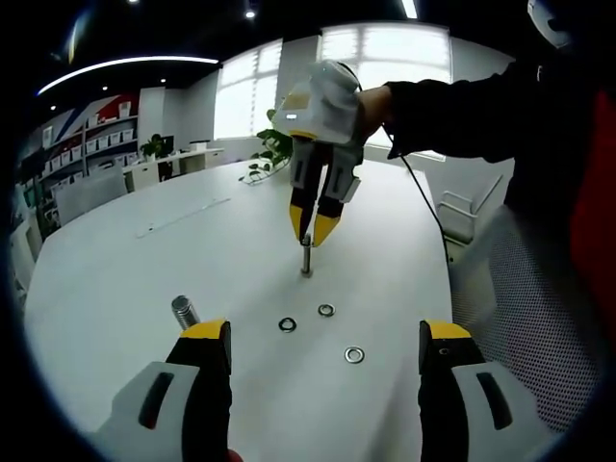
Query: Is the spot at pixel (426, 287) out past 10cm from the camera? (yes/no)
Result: Yes
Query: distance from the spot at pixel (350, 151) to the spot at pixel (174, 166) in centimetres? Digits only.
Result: 367.5
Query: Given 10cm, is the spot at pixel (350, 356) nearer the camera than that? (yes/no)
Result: No
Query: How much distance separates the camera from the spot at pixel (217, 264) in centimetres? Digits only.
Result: 28.6
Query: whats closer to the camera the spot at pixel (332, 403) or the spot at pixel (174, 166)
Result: spot at pixel (332, 403)
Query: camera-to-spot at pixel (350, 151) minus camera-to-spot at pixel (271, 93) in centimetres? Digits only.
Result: -240.0
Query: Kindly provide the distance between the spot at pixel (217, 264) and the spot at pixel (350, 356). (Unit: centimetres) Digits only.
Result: 23.4
